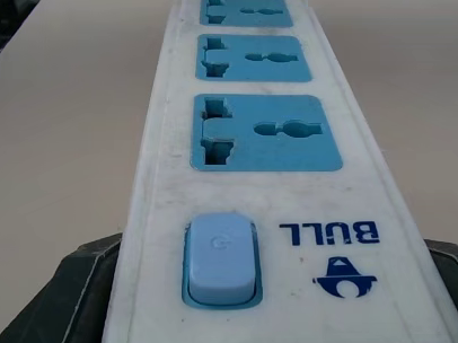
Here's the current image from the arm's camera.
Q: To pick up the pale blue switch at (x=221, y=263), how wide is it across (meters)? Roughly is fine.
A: Around 0.01 m across.
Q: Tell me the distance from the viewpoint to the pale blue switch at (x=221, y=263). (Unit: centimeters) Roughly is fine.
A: 7 cm.
